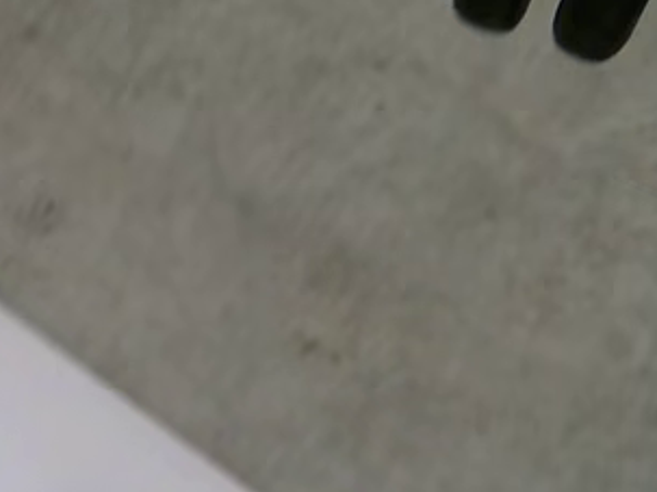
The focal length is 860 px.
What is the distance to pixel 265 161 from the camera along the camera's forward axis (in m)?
0.564

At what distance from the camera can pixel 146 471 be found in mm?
522

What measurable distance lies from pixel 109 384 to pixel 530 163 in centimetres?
31.8

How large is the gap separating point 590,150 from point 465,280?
11.4cm

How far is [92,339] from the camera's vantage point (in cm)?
58.5

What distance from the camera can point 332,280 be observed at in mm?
572

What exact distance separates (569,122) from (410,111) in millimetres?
100

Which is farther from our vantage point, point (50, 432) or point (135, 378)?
point (135, 378)

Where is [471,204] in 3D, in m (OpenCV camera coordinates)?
(0.091, -0.027, 0.562)

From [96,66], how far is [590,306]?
0.361m

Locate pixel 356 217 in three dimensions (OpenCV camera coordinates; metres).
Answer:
(0.018, -0.019, 0.566)

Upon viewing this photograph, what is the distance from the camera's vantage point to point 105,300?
581mm

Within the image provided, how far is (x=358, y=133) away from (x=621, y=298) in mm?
198

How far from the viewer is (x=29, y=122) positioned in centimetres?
56.7

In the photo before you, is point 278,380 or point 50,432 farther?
point 278,380

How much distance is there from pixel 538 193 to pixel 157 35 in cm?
26.9

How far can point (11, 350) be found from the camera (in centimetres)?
53.9

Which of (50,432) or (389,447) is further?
(389,447)

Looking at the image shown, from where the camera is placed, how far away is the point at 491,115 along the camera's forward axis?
554 mm

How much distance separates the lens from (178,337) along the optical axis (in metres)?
0.582

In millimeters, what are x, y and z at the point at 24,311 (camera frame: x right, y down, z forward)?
(-212, 45, 584)
